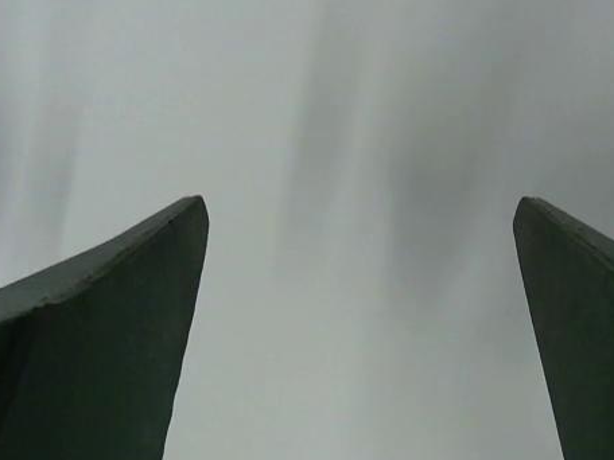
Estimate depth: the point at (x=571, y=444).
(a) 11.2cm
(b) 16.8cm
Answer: a
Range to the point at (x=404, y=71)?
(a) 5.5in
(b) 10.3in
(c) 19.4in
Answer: b
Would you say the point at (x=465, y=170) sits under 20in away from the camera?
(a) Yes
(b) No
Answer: a
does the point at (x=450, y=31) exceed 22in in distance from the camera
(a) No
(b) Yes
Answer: a
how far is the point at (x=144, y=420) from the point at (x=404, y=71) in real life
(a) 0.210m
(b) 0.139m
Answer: a
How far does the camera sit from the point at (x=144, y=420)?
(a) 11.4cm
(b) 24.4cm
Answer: a
